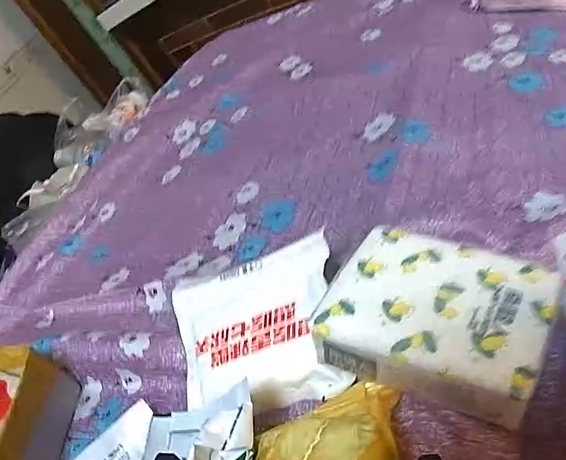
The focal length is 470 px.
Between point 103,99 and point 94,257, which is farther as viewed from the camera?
point 103,99

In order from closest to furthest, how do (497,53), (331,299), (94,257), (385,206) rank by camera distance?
(331,299) → (385,206) → (497,53) → (94,257)

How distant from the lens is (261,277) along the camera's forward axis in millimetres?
192

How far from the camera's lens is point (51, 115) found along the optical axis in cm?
135.4

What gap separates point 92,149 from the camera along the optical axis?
1113 millimetres

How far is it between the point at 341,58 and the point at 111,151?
25.9 centimetres

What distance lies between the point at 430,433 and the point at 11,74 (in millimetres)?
1797

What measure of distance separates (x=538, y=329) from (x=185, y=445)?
0.417 ft

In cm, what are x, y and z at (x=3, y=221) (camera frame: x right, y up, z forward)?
(-75.7, 6.2, 113.5)

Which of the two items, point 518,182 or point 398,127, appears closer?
point 518,182

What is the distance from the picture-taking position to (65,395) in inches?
9.20

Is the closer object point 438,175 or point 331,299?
point 331,299

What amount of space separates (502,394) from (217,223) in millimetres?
212

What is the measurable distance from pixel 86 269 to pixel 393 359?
0.281 meters

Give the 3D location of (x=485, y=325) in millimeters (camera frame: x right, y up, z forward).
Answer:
(59, -26, 127)

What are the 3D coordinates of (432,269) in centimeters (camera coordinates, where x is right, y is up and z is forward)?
(4.9, -1.2, 14.9)

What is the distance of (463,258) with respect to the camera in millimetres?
150

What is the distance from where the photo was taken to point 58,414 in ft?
0.736

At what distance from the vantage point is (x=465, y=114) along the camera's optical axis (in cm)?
25.7

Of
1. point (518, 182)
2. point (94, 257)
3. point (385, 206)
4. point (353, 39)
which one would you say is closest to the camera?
point (518, 182)

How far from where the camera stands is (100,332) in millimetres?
245

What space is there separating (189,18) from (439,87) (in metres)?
1.093

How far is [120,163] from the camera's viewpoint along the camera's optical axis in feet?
1.495
